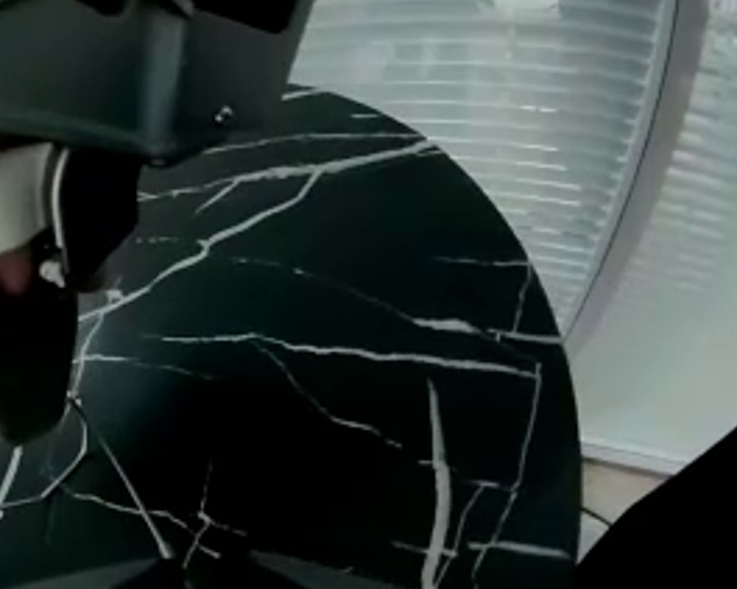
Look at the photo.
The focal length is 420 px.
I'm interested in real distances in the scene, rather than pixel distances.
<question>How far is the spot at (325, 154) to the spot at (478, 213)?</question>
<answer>My estimate is 11.7 cm.</answer>
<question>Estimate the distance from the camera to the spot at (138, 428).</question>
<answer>15.0 cm or so.</answer>
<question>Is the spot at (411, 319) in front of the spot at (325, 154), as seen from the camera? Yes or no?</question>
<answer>yes</answer>
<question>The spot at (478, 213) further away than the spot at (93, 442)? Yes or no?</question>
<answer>yes</answer>
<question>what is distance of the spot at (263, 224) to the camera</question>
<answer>Around 24.8 cm.</answer>
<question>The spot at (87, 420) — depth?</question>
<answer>15.1 cm, roughly.</answer>
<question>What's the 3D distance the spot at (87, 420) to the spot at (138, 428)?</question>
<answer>Straight line: 2.7 cm.</answer>
